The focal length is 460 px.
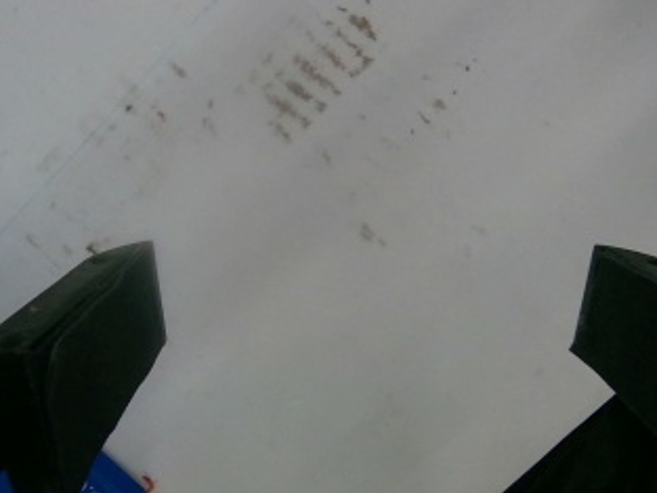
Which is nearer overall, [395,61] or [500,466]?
[395,61]

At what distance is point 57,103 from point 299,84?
0.124 meters

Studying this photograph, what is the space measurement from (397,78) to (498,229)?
0.310ft

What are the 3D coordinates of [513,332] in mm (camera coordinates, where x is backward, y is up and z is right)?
(-249, -47, 101)

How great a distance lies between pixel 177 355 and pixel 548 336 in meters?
0.203

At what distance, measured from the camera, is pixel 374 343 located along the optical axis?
248 mm

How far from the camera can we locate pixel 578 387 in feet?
0.832

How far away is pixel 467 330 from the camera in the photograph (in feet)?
0.814

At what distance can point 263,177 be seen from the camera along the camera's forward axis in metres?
0.236

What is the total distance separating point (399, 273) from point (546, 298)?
0.267 ft

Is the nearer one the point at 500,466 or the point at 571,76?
the point at 571,76

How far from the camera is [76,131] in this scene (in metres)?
0.232

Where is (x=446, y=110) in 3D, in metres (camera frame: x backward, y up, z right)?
(-0.234, 0.070, 0.060)

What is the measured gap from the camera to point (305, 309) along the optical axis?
245mm

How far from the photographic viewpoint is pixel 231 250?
24.1cm

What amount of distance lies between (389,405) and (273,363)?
6.8cm

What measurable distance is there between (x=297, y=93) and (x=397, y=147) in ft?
0.192

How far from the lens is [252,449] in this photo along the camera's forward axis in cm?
25.5

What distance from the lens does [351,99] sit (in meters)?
0.232

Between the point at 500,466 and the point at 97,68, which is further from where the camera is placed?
the point at 500,466

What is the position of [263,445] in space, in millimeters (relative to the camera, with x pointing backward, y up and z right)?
(-254, -112, -37)
